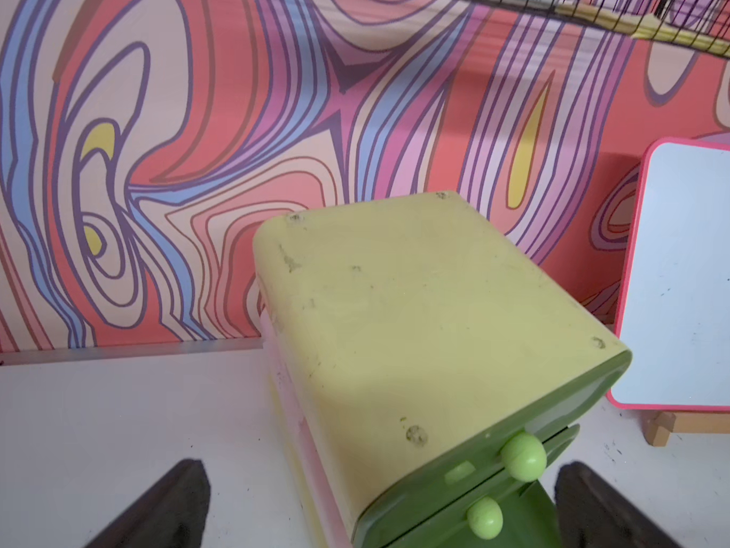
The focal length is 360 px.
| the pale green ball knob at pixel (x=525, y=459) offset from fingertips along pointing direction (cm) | 7 |
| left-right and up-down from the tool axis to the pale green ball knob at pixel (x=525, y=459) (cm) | right: 7, down: 8 |
